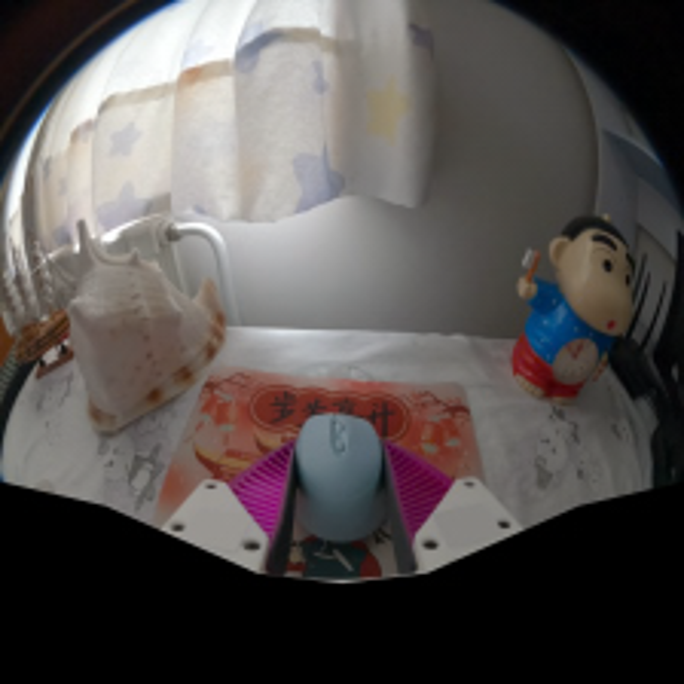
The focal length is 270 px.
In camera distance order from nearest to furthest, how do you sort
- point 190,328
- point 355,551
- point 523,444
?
point 355,551 → point 523,444 → point 190,328

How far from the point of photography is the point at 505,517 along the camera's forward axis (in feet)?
0.210

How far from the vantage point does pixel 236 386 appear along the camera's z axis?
0.241 metres

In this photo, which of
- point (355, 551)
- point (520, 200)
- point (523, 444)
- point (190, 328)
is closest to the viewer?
point (355, 551)

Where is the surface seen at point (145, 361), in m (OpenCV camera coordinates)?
(-0.175, 0.019, 0.188)

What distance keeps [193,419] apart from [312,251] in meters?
0.350

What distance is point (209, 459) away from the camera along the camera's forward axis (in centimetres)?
18.0

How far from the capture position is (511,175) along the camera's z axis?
0.330 m

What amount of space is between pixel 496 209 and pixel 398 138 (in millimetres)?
221

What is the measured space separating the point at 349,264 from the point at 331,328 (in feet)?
0.497

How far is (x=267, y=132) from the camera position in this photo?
0.241m

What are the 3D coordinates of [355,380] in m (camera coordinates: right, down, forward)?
(0.013, 0.038, 0.259)

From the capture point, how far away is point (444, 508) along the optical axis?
7.9 cm

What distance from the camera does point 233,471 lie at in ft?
0.579

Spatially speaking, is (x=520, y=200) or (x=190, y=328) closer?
(x=190, y=328)

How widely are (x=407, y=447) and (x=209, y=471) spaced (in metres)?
0.162

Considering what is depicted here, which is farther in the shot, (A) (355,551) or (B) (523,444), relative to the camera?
(B) (523,444)

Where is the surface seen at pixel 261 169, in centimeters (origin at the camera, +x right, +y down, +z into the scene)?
(-10.2, -21.5, 27.3)

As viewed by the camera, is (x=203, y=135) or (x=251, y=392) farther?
(x=203, y=135)

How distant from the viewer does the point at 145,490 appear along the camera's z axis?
0.144m

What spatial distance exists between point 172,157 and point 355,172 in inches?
12.34

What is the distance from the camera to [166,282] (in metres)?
0.220

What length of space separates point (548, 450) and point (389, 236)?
0.400 metres
